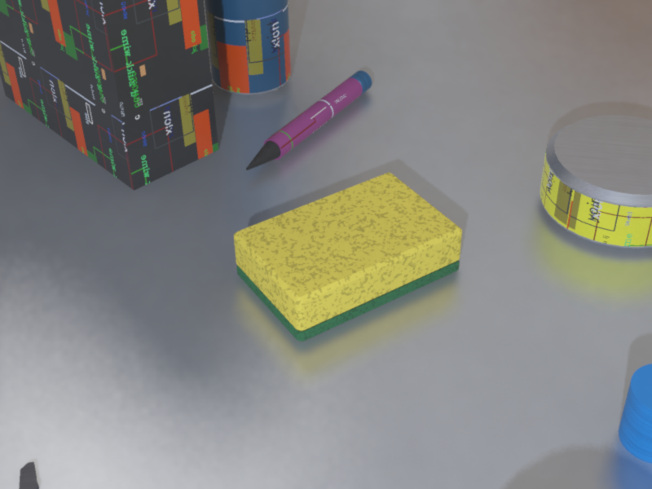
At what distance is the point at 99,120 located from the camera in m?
0.555

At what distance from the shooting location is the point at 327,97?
615 millimetres

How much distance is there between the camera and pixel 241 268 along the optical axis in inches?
19.44

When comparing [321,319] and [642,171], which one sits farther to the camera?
[642,171]

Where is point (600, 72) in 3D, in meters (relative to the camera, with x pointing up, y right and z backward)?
(0.116, 0.185, -0.662)

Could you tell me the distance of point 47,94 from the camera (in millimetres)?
595

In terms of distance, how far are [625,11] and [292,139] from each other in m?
0.307

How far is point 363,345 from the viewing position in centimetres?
46.2

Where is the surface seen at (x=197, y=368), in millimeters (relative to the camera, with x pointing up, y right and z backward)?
(-57, -59, -451)

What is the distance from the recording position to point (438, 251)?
0.484 metres

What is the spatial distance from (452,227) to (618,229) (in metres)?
0.088

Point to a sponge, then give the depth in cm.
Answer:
(346,254), 47.2 cm

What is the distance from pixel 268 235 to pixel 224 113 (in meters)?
0.169

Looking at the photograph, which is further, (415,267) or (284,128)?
(284,128)

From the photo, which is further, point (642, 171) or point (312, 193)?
point (312, 193)

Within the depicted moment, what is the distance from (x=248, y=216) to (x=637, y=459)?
24.3cm

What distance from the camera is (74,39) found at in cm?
53.3

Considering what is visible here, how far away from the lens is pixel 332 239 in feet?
1.579
